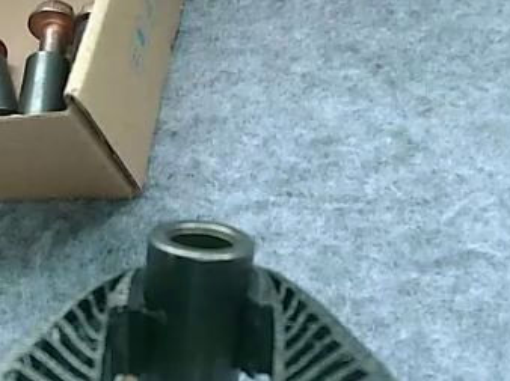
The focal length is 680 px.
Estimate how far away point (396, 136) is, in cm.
21.6
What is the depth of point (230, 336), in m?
0.11
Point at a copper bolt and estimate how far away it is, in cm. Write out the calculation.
Pixel: (53, 17)
Endpoints: (50, 0), (50, 50)
Span in pixels = 50 - 0 = 50 px
True span ≈ 2.0 cm
Distance from the camera = focal length × true span / span in pixels = 680 × 2.0 / 50 = 27.2 cm
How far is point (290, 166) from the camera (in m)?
0.22
